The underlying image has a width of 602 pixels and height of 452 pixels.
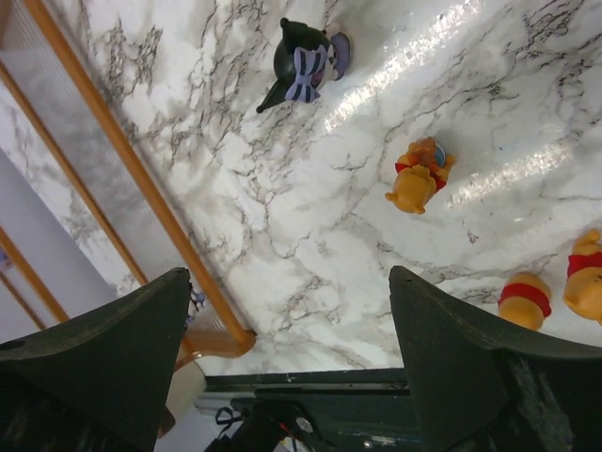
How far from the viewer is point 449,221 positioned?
25.3 centimetres

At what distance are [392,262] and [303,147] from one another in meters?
0.117

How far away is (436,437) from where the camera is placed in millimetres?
99

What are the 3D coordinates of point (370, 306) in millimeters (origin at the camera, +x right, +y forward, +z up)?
(61, 339, -72)

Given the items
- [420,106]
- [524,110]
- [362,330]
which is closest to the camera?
[524,110]

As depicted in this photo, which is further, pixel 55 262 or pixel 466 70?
pixel 55 262

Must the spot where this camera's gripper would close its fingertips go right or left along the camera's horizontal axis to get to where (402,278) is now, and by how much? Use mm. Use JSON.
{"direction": "right", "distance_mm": 41}

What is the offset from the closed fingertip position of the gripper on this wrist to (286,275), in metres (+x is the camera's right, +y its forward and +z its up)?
(-0.012, 0.237, -0.030)

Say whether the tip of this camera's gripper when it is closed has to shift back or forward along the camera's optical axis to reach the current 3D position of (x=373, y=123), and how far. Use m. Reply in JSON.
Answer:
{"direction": "forward", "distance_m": 0.100}

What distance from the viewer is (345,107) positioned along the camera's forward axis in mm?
255

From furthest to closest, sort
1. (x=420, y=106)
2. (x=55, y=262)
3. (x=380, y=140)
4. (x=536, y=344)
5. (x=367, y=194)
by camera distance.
(x=55, y=262) > (x=367, y=194) > (x=380, y=140) > (x=420, y=106) > (x=536, y=344)

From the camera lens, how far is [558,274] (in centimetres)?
22.9

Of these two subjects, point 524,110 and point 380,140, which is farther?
point 380,140

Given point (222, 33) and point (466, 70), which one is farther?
point (222, 33)

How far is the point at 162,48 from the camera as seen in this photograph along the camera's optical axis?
325mm

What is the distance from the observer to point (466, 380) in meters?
0.080

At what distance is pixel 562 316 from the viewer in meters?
0.241

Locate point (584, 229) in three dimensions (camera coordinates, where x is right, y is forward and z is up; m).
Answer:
(0.161, 0.209, -0.001)

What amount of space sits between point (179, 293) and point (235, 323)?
1.117 ft

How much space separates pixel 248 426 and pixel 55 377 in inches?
21.62

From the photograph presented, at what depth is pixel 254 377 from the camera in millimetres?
557

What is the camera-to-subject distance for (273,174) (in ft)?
1.066

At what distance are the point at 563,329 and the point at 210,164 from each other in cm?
32.1

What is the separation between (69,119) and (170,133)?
0.190 m

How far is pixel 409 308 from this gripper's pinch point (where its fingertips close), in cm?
5.0

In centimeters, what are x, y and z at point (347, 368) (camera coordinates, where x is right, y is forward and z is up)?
(4.9, 40.9, -15.6)

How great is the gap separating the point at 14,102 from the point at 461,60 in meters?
0.644
